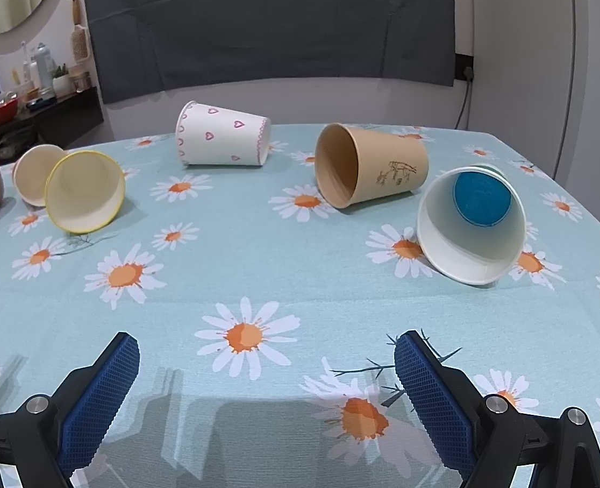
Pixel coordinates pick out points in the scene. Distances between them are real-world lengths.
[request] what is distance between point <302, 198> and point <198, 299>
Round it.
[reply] Best guess: 14cm.
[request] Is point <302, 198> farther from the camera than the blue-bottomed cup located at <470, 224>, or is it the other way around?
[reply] Point <302, 198> is deeper.
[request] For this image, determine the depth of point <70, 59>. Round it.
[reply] The depth is 80cm.
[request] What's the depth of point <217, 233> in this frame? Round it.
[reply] Maybe 25cm.
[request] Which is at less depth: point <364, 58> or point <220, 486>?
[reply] Closer: point <220, 486>
